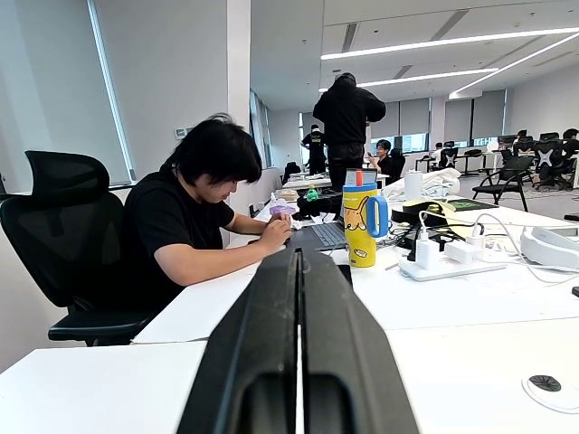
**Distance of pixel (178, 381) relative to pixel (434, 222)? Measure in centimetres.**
85.7cm.

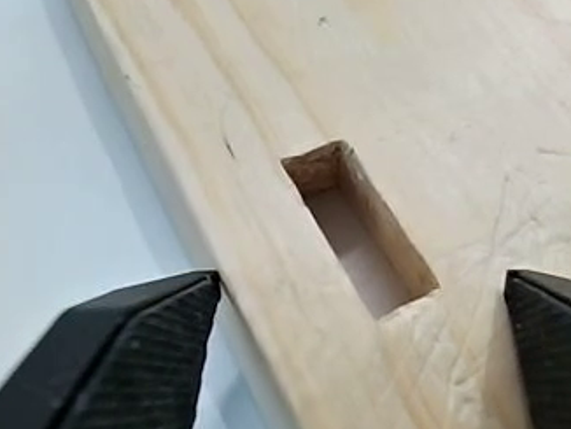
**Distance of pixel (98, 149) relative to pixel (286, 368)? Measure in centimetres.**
10.0cm.

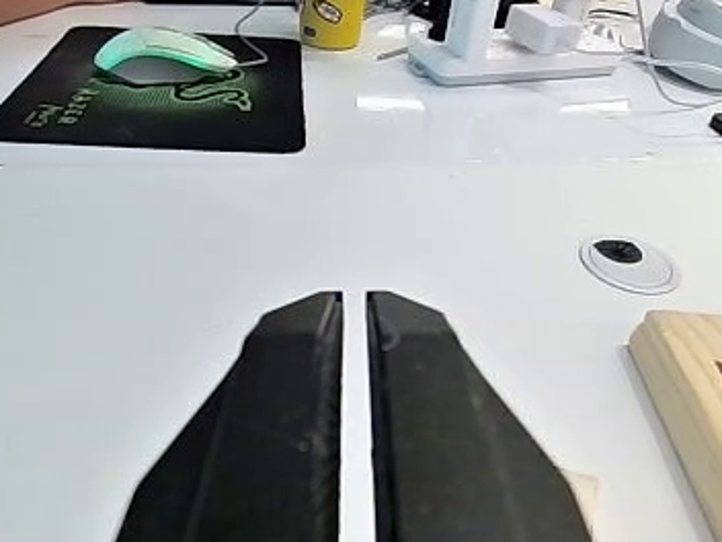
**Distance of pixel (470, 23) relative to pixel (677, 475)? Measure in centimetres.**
45.5cm.

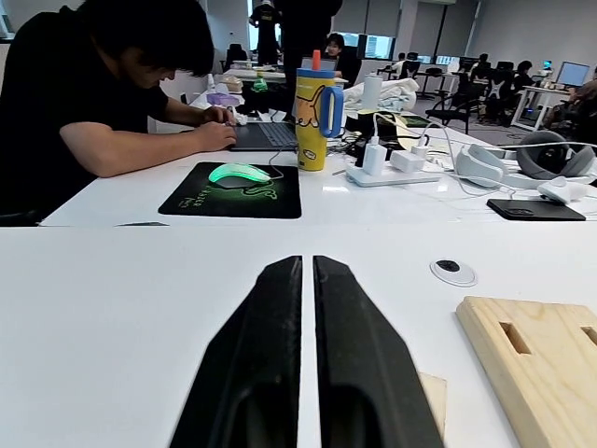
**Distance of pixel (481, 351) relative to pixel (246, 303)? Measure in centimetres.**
27.2cm.

